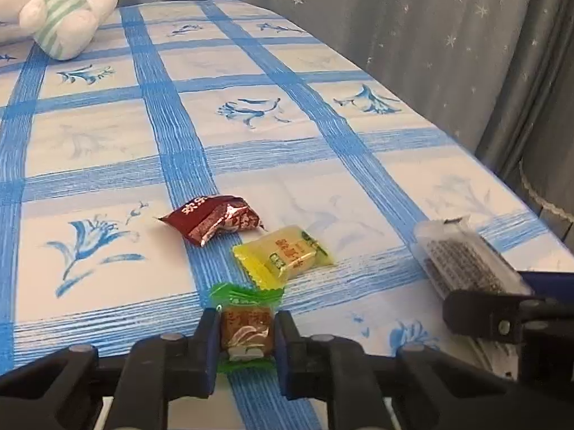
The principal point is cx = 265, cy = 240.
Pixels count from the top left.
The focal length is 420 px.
What are the camera-frame x, y, z coordinates of the packet, in meters? The axes are x right, y up, z forward. (0.099, -0.018, 0.176)
